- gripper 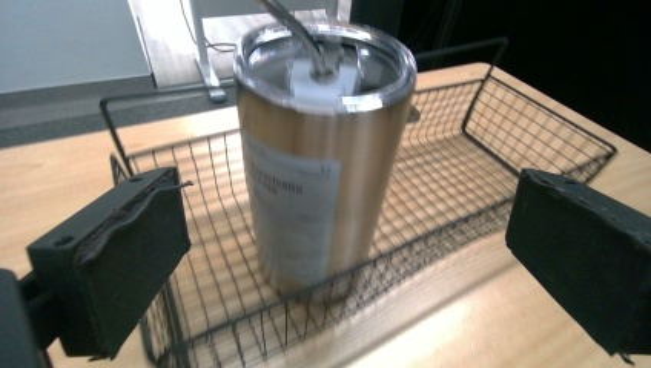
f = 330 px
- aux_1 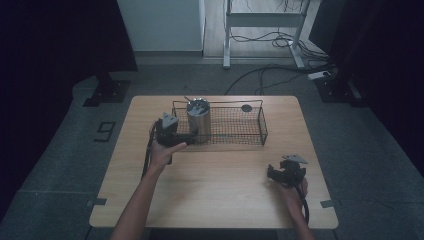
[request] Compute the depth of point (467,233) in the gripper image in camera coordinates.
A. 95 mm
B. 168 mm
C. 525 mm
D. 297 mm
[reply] D
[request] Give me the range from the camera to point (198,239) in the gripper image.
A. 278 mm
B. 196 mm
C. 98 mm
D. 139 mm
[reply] A
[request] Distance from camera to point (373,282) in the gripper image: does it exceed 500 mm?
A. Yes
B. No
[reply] B
